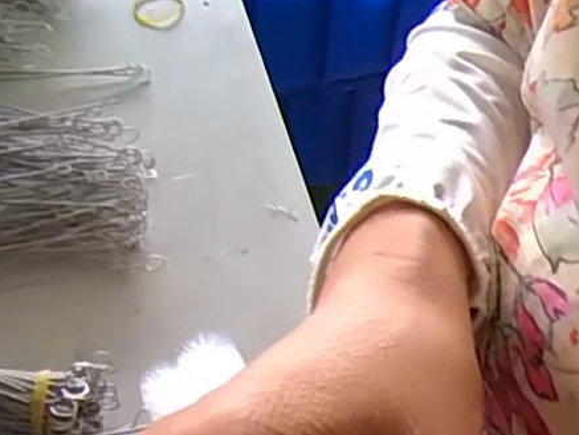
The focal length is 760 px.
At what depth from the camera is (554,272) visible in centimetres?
20.1

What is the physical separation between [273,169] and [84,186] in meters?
0.105

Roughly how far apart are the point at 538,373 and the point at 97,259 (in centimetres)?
24.8

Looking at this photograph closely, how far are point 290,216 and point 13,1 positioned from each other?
22.6cm

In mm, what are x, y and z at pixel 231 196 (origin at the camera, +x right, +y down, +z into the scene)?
(-32, -12, 427)

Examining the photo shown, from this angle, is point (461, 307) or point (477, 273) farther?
point (477, 273)

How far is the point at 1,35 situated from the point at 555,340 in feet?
1.296

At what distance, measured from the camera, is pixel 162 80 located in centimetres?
48.7

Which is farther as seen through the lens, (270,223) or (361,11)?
(361,11)

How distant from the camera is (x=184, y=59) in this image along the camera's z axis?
0.506 m

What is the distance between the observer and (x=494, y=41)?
302 millimetres

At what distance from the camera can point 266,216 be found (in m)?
0.422

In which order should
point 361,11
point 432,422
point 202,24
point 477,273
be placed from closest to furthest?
point 432,422 → point 477,273 → point 202,24 → point 361,11

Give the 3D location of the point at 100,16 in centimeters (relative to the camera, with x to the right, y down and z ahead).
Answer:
(-13.0, -13.7, 52.4)

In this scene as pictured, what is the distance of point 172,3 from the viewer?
21.05 inches

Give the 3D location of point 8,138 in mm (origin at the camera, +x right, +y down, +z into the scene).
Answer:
(-148, -42, 407)

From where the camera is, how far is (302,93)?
3.818 feet

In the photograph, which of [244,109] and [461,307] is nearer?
[461,307]

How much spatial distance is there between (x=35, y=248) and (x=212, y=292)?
0.296 ft

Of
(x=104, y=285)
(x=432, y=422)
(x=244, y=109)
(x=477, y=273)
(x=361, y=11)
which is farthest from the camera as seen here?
(x=361, y=11)

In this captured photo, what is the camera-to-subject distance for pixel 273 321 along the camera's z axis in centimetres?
38.6

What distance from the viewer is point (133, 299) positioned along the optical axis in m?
0.383

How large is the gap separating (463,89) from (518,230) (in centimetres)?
7.6
